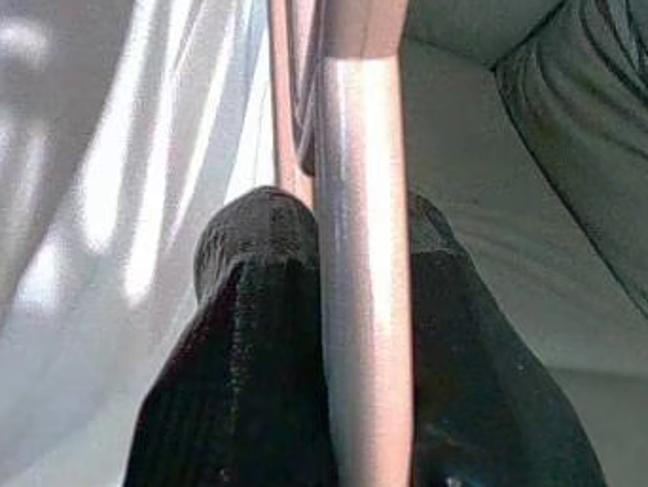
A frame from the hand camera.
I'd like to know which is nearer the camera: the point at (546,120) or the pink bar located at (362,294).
The pink bar located at (362,294) is the nearer one.
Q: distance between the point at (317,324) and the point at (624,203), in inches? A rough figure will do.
I get 32 in.
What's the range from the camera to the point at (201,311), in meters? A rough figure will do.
Looks like 0.07 m.
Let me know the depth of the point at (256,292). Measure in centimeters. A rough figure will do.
7 cm.
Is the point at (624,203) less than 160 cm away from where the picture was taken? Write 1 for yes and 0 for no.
1
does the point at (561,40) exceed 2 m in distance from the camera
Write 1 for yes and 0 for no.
0
